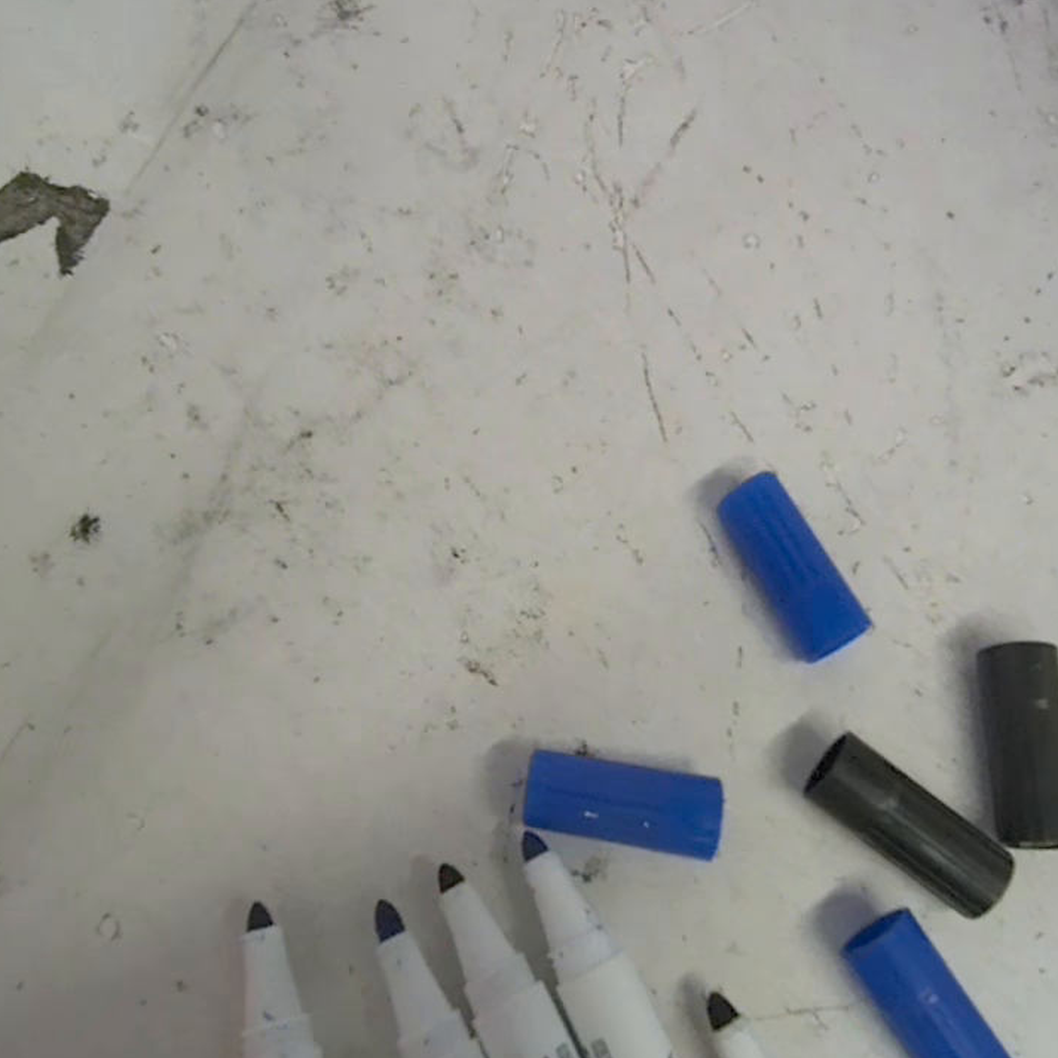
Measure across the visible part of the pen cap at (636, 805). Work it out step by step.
True size ≈ 3.5 cm
Edges: (521, 787), (722, 820)
Size in the image = √((722 − 521)² + (820 − 787)²) = 204 px
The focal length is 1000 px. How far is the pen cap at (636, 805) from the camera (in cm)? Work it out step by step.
Distance = focal length × true size / size in the image = 1000 × 3.5 / 204 = 17.2 cm
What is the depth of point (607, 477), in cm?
20.7
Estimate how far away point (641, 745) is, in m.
0.190
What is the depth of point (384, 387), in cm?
21.2
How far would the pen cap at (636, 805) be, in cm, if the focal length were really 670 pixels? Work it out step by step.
Distance = focal length × true size / size in the image = 670 × 3.5 / 204 = 11.5 cm
